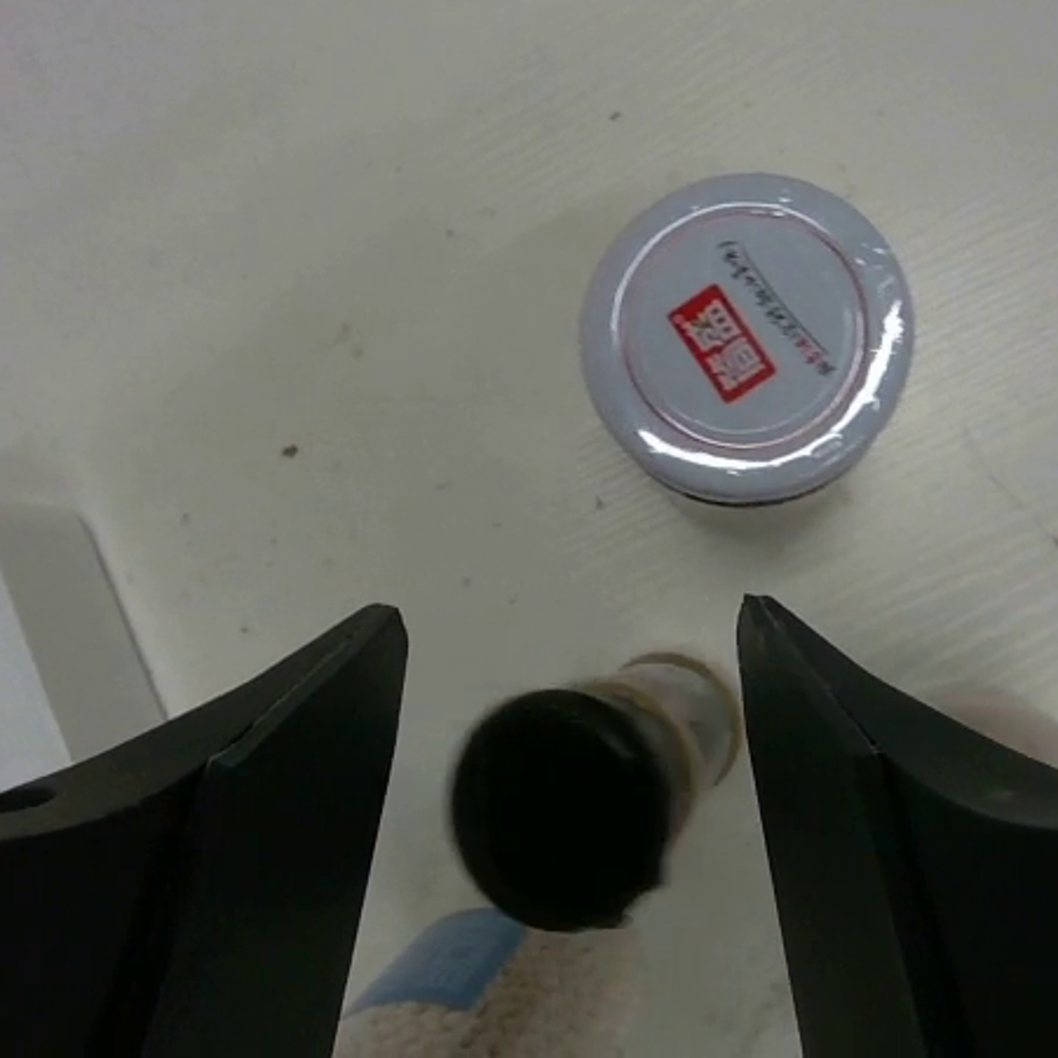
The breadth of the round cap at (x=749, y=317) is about 6.0 cm.
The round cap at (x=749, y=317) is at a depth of 17.0 cm.
